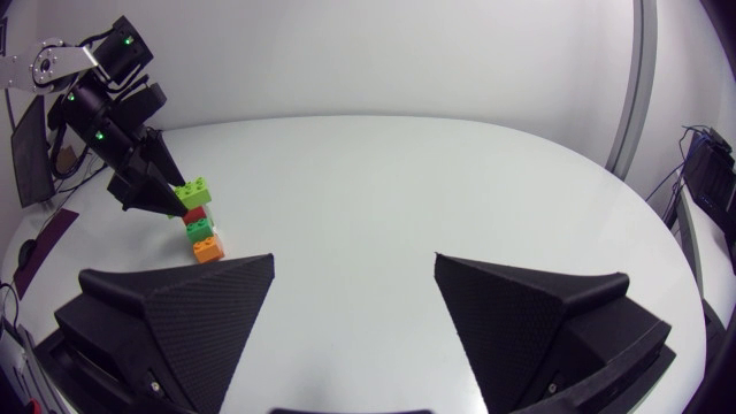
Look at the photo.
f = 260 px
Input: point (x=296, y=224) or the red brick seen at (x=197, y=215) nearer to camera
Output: red brick seen at (x=197, y=215)
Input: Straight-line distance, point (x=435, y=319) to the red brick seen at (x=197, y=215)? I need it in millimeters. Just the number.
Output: 295
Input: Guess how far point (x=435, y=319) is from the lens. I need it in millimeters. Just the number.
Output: 228
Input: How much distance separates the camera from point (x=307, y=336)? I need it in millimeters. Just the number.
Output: 221
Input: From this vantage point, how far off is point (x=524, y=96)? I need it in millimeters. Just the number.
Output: 587
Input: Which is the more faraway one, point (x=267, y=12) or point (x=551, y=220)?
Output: point (x=267, y=12)
